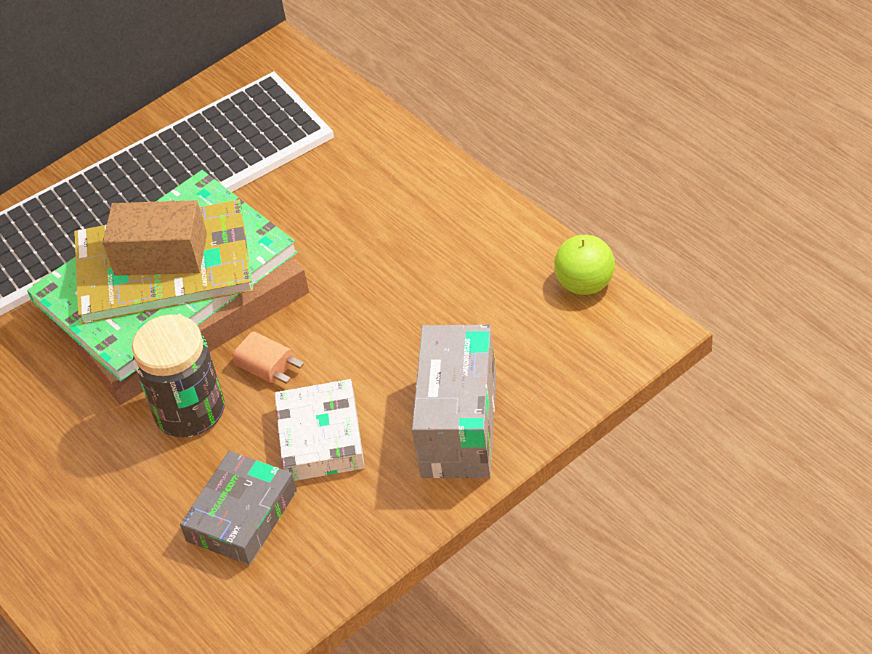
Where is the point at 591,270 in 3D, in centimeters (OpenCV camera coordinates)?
(15.5, -5.6, 175.1)

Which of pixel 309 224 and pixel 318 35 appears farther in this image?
pixel 318 35

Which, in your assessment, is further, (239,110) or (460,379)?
(239,110)

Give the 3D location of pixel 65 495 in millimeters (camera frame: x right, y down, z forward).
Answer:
(-356, 162, 1694)

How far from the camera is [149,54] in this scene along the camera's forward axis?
2.029 metres

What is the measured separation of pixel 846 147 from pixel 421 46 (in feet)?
2.415

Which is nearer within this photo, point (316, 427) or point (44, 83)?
point (316, 427)

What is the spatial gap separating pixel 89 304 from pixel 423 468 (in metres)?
0.383

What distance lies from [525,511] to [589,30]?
3.213 feet

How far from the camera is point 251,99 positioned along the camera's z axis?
201.4 cm

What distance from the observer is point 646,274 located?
2609 mm

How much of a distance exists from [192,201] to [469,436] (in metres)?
0.388

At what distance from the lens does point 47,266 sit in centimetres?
187.2

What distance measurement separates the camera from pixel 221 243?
1795mm

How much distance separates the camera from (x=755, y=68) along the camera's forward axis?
9.423 ft

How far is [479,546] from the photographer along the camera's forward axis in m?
2.331

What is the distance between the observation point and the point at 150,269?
177.0 centimetres
